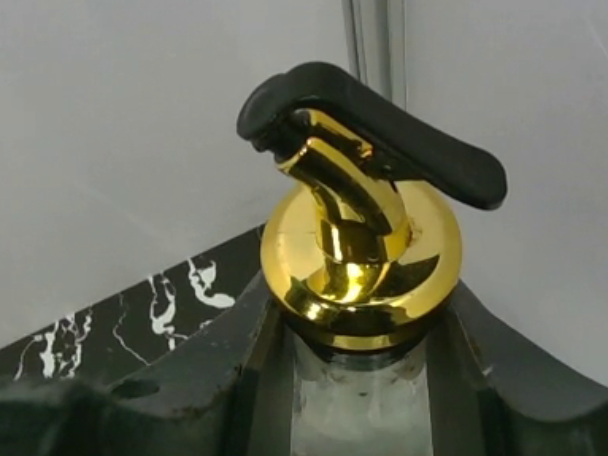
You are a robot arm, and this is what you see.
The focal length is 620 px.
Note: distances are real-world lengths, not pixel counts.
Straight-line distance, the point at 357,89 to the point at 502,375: 4.2 centimeters.
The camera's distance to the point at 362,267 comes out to 10.1 centimeters.
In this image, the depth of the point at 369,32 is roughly 39.2 centimeters.
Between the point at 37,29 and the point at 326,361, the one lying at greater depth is the point at 37,29.
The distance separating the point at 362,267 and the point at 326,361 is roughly 1.9 centimeters.
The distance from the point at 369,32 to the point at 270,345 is 33.3 centimeters.
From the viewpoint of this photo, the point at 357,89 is 8.3 centimeters away.
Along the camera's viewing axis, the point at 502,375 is 7.8 centimeters out.
